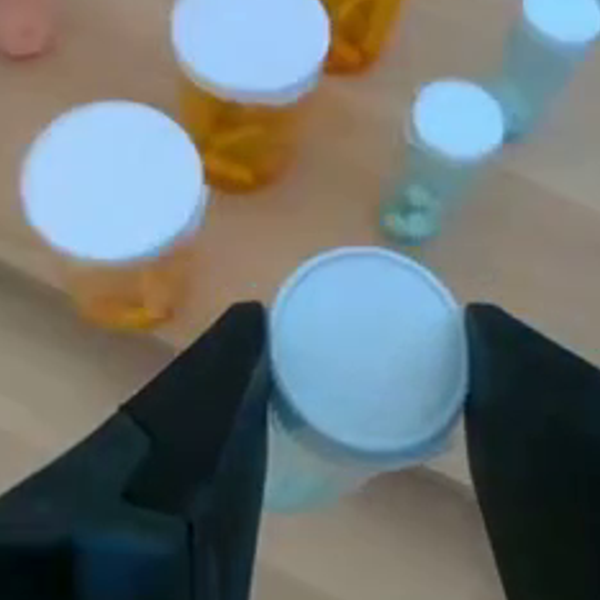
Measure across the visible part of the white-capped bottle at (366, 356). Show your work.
Actual size ≈ 2.8 cm
Edges: (364, 479), (368, 246)
Apparent size = √((368 − 364)² + (479 − 246)²) = 233 px
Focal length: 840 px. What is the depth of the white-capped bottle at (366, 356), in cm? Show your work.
Depth = focal length × actual size ÷ apparent size = 840 × 2.8 ÷ 233 = 10.1 cm
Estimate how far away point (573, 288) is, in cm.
27.7
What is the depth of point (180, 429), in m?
0.069
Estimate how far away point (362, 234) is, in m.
0.281
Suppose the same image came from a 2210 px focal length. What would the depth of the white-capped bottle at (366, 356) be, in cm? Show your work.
Depth = focal length × actual size ÷ apparent size = 2210 × 2.8 ÷ 233 = 26.6 cm
